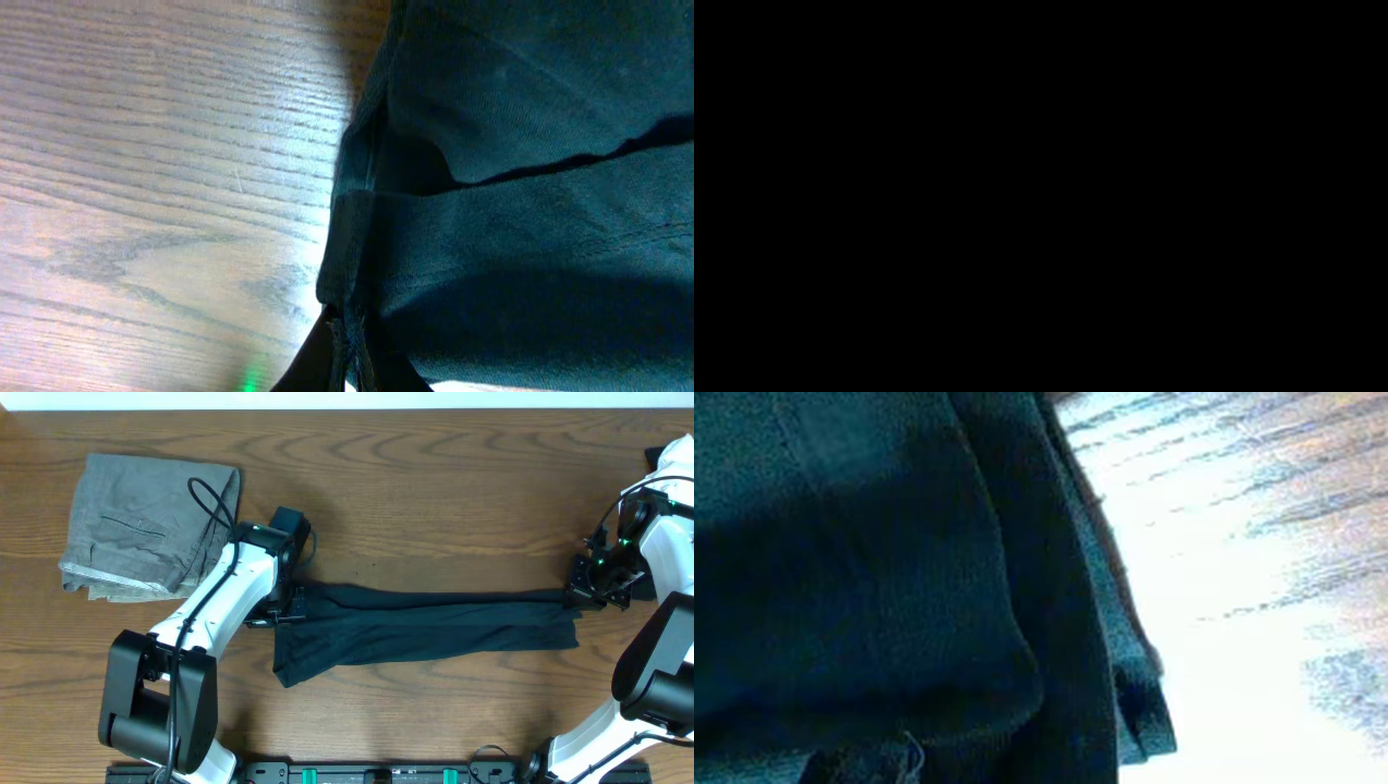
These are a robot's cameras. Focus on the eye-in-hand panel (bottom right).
the shirt located at (827, 554) range from camera - 13.4 cm
depth at the spot at (1302, 416) - 13.0 cm
nearest to cam (the spot at (721, 583)|the spot at (1173, 698)) - the spot at (721, 583)
depth of the spot at (1218, 746) - 18.1 cm
distance camera to the spot at (904, 590) - 13.6 cm
